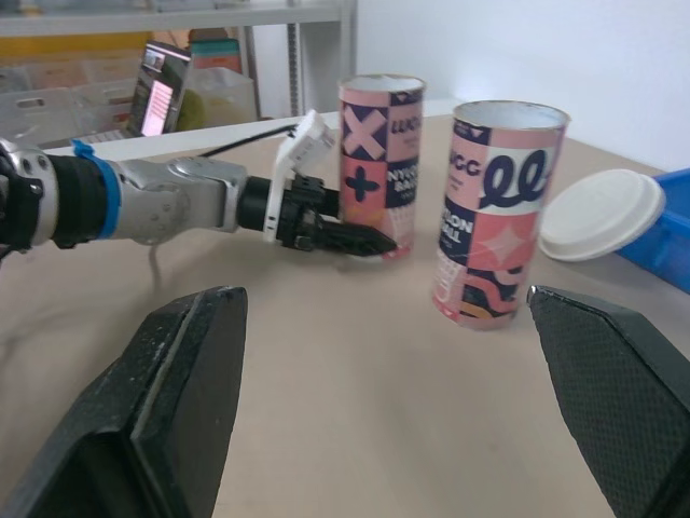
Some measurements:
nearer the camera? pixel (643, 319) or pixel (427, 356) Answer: pixel (643, 319)
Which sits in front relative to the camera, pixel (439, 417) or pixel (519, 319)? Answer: pixel (439, 417)
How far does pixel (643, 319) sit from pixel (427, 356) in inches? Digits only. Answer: 8.6
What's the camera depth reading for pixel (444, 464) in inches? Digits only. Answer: 8.7
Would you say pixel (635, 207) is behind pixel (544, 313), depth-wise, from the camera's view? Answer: Yes.
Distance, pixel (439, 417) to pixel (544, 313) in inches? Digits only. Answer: 6.7
